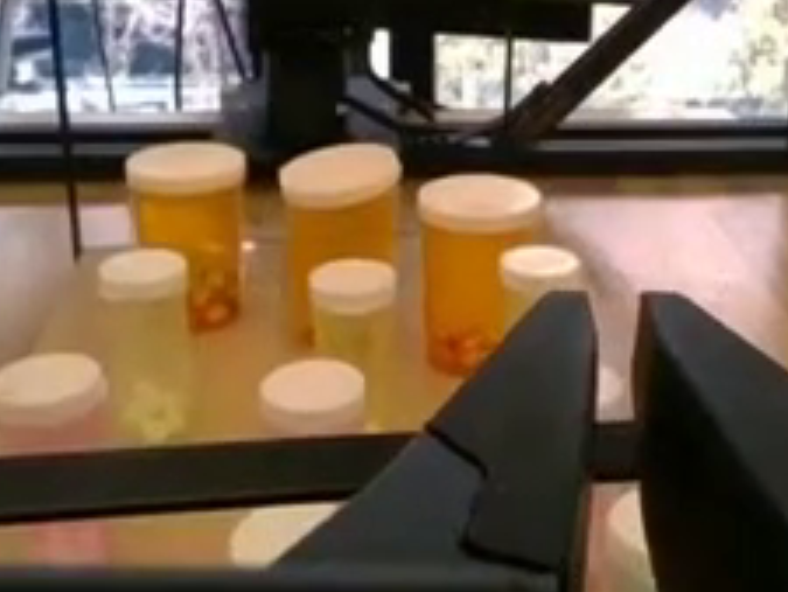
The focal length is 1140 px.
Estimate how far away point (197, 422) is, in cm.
38.0
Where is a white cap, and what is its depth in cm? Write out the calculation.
Pixel: (313, 390)
Opposite edges: (260, 399), (362, 399)
Apparent span = 362 - 260 = 102 px
Physical span ~ 2.5 cm
Depth = focal length * physical span / apparent span = 1140 * 2.5 / 102 = 27.9 cm
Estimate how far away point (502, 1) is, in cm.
112.4
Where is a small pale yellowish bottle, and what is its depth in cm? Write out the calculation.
Pixel: (141, 278)
Opposite edges: (103, 349), (190, 343)
Apparent span = sqrt((190 - 103)**2 + (349 - 343)**2) = 87 px
Physical span ~ 2.7 cm
Depth = focal length * physical span / apparent span = 1140 * 2.7 / 87 = 35.4 cm
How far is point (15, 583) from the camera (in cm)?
3.6
